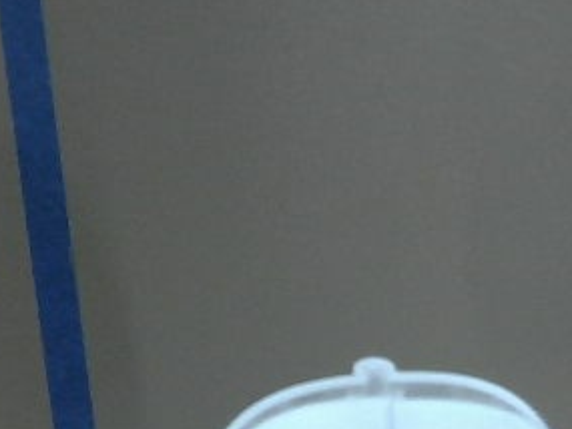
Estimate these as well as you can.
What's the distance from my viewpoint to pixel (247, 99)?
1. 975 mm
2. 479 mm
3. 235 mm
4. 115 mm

3

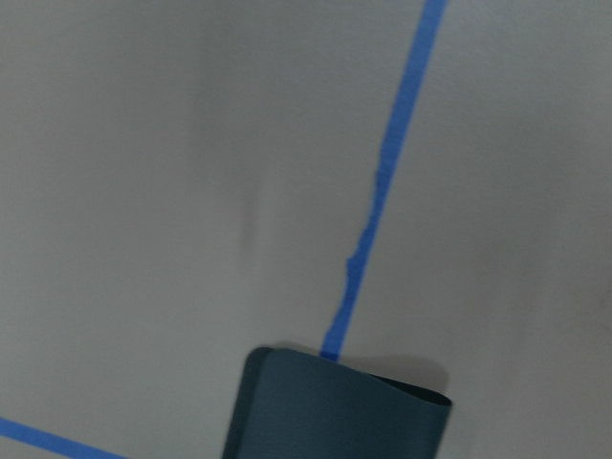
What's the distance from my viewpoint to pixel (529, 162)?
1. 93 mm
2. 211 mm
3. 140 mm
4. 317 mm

2

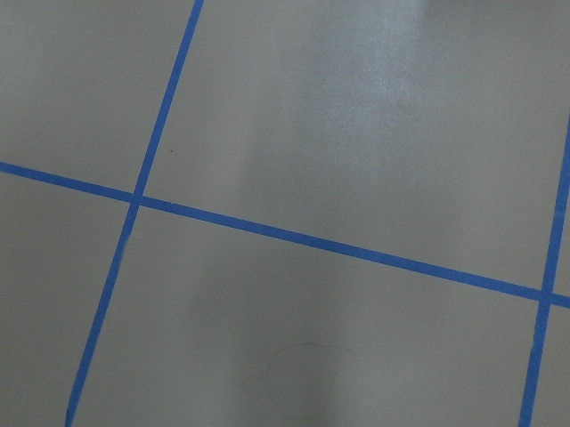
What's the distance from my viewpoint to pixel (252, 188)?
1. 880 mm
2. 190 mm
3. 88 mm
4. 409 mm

4

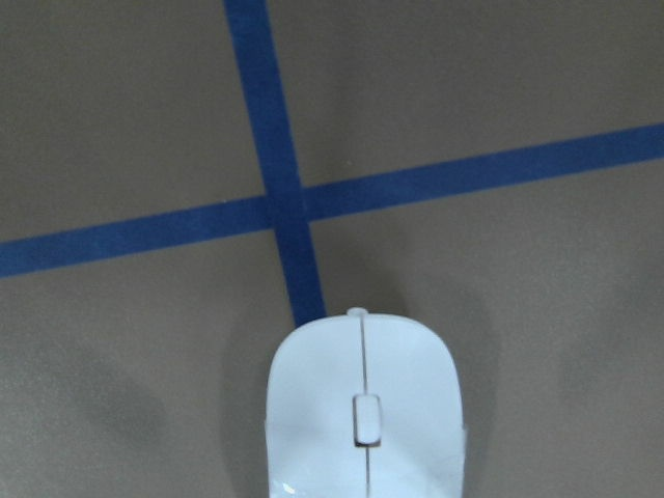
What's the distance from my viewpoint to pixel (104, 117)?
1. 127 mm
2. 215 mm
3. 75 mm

1

